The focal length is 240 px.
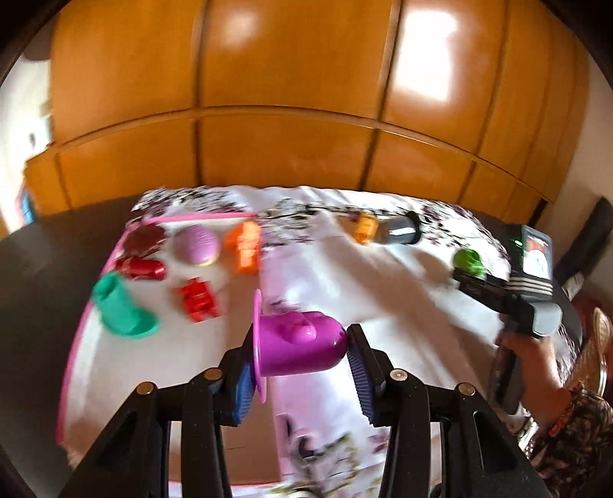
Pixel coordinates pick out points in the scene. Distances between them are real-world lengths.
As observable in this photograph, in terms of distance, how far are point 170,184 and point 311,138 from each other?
319mm

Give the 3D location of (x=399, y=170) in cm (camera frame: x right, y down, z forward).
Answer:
(24.2, -24.9, 53.3)

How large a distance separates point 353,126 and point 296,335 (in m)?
0.487

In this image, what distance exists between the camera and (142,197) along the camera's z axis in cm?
37.3

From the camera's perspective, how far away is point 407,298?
27.1 centimetres

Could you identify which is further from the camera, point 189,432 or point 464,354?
point 464,354

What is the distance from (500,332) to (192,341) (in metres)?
0.346

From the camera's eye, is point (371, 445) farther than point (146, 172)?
No

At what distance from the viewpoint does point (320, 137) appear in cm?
44.2

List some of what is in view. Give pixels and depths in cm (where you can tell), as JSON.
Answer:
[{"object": "dark red lid", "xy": [146, 239], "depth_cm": 23.6}, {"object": "teal cup", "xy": [123, 310], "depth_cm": 16.2}, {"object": "purple cup", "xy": [297, 347], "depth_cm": 9.9}, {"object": "pink-rimmed tray", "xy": [77, 345]}]

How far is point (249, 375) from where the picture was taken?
8.4 cm

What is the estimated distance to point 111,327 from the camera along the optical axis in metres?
0.169

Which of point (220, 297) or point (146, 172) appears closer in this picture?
point (220, 297)

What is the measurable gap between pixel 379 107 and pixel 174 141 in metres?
0.438

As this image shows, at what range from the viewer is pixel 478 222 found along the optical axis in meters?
0.519

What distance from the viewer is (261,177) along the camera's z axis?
0.479 meters

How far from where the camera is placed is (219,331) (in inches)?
8.03

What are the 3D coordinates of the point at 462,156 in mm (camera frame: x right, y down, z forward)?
(467, -329, 527)
